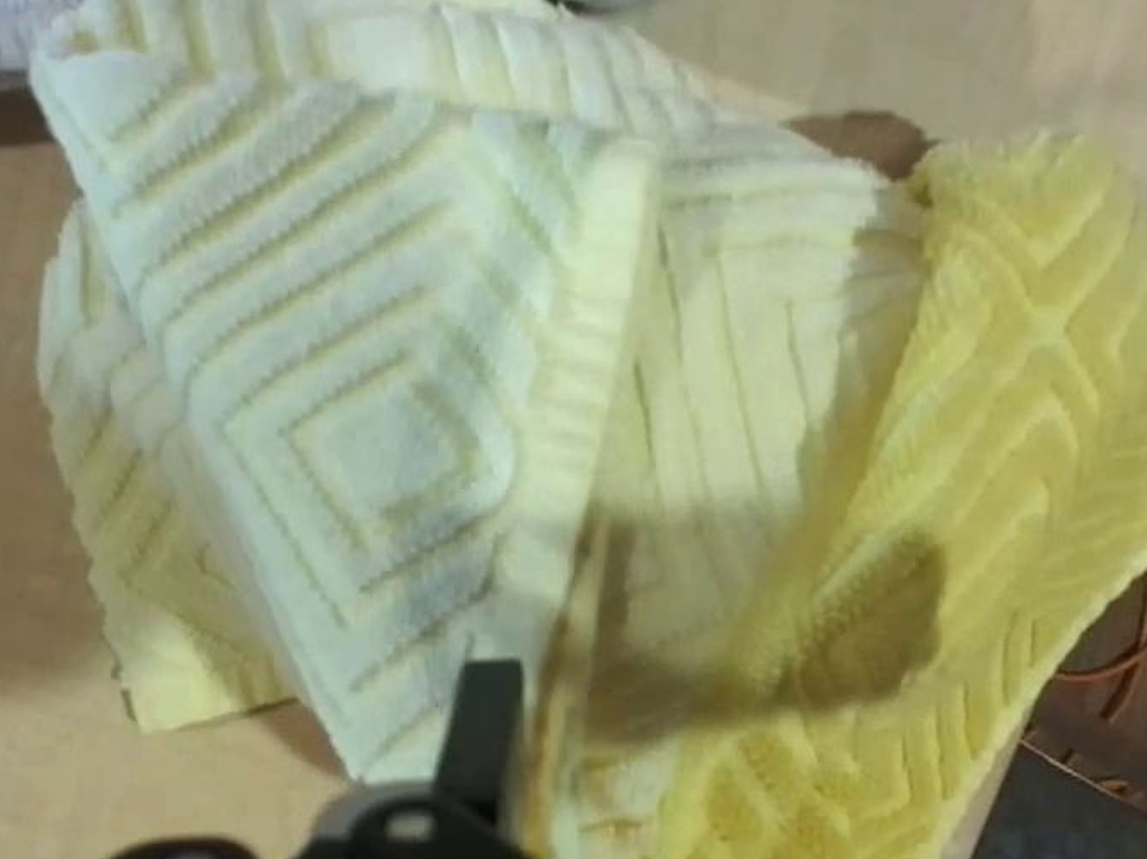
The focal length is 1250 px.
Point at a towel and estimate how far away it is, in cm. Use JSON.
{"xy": [617, 399], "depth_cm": 19.5}
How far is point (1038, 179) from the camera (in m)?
0.225
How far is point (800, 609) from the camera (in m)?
0.199
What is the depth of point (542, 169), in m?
0.194
